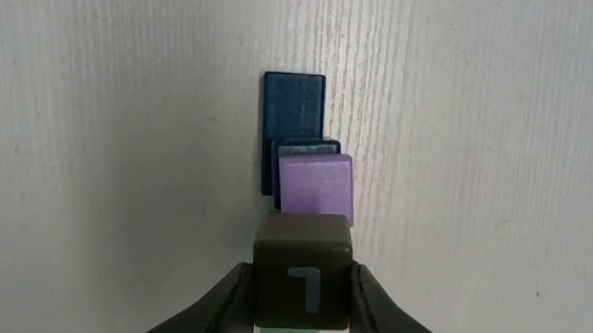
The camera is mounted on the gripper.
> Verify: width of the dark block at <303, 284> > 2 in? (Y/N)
N
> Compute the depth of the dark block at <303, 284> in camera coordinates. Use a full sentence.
From the lens, the dark block at <303, 284> is about 14 cm away.
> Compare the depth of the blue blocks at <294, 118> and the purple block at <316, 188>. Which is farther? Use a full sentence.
Between the blue blocks at <294, 118> and the purple block at <316, 188>, the one lying at greater depth is the blue blocks.
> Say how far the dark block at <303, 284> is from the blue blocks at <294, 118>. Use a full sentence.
The distance of the dark block at <303, 284> from the blue blocks at <294, 118> is about 11 cm.
